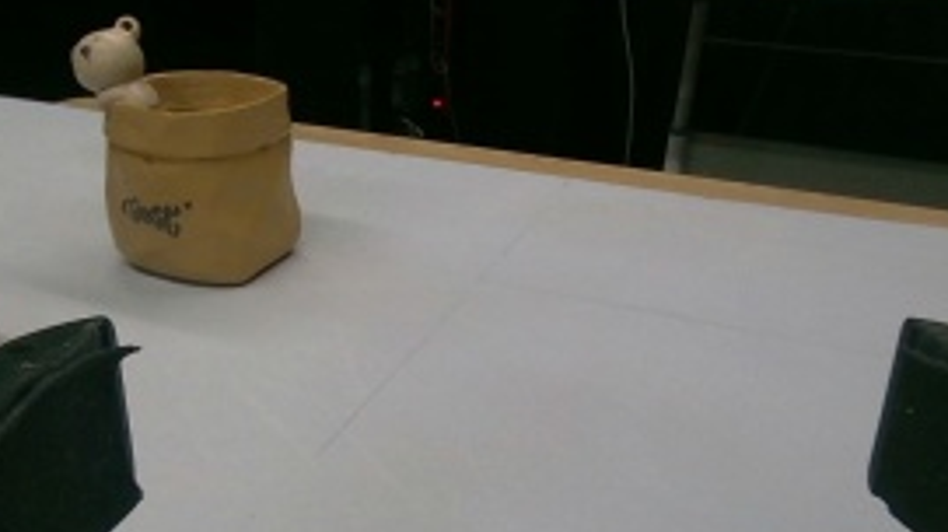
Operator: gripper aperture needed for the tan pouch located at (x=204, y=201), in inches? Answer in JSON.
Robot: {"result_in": 3}
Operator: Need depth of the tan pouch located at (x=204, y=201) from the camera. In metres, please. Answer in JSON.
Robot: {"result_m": 0.31}
